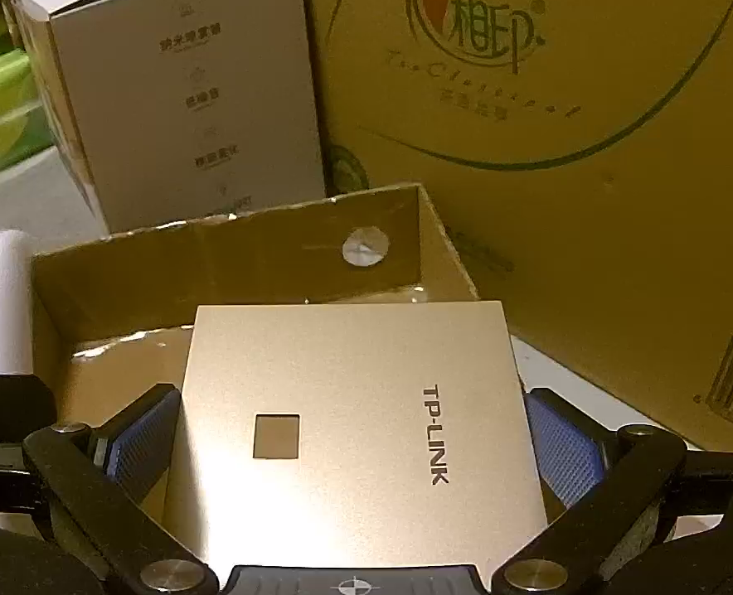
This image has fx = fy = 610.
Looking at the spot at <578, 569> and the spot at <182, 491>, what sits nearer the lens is the spot at <578, 569>.
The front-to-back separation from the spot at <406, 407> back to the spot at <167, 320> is 19.1cm.
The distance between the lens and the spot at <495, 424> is 13.2cm.
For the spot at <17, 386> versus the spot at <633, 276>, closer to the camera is the spot at <17, 386>.
